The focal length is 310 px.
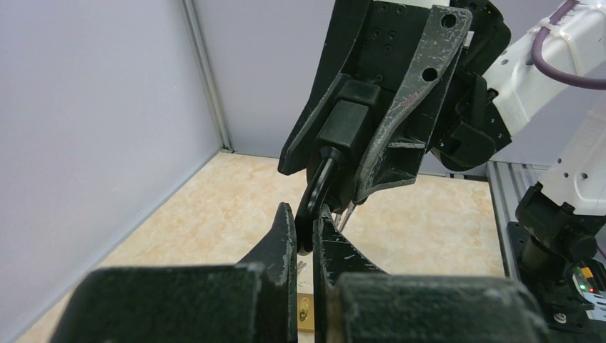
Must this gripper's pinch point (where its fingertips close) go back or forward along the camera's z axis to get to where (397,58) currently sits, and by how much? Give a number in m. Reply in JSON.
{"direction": "forward", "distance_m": 0.035}

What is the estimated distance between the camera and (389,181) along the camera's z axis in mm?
174

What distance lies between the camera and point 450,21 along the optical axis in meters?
0.165

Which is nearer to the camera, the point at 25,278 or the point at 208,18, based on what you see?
the point at 25,278

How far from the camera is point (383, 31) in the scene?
186mm

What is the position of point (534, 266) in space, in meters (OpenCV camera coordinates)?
(0.338, 0.142, 0.455)

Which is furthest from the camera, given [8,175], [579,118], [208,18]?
[208,18]

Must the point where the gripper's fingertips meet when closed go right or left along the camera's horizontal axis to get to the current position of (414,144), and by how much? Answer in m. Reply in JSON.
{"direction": "right", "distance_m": 0.062}

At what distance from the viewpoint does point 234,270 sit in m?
0.034

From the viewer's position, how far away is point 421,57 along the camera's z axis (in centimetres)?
16.3

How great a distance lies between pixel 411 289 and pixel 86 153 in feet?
2.252

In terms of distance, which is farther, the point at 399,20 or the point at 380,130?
the point at 399,20

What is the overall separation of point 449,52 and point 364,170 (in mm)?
83

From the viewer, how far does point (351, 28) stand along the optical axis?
0.589 ft

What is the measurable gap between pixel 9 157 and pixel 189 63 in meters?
0.445

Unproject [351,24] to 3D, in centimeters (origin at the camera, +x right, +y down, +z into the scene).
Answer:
(2.5, -8.6, 18.0)

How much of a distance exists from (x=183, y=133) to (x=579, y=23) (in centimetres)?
78.0

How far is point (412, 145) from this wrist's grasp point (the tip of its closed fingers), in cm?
7.5

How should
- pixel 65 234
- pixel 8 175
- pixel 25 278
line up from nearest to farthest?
pixel 8 175 → pixel 25 278 → pixel 65 234

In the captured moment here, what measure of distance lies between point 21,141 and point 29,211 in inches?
4.44

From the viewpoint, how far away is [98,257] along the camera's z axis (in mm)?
606

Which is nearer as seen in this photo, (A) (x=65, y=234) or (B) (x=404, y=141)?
(B) (x=404, y=141)

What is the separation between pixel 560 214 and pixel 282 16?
0.629m

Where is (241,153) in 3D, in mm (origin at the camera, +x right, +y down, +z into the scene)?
(-203, -55, 939)

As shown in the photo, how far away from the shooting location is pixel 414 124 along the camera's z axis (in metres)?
0.183

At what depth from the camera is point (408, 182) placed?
188 mm

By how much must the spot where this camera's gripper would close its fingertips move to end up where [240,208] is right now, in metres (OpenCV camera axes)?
(-0.149, 0.062, 0.535)
